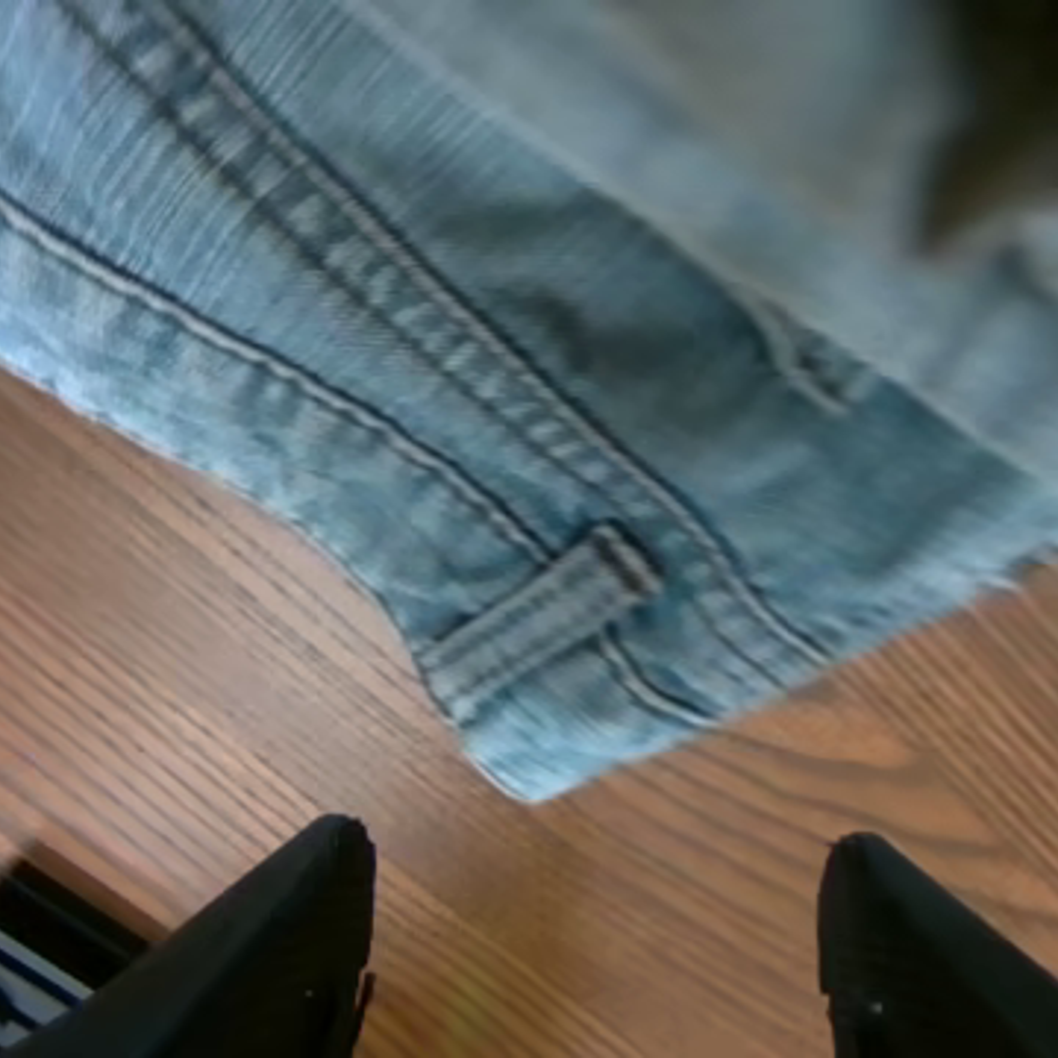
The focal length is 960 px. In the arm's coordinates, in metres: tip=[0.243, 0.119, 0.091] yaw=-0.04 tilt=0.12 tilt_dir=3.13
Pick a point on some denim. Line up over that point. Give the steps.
Denim: at (16, 136)
Going straight down, the gripper lands at: (661, 476)
Offset right in the image ≈ -0.111 m
Offset up in the image ≈ 0.061 m
Image right, in the arm's axes = (cos(yaw), sin(yaw)) = (cos(-0.04), sin(-0.04)) = (0.999, -0.040)
Image up, in the arm's axes = (-sin(yaw), cos(yaw)) = (0.040, 0.999)
Move = offset right × image right + offset up × image up = -0.111 × (0.999, -0.040) + 0.061 × (0.040, 0.999) = (-0.108, 0.065) m
New position = tip + move = (0.243, 0.119) + (-0.108, 0.065) = (0.135, 0.184) m
Distance to move = √((-0.108)² + 0.065²) = 0.126 m
Lined up to begin with (within 0.02 m)? 0.126 ≥ 0.02, so no
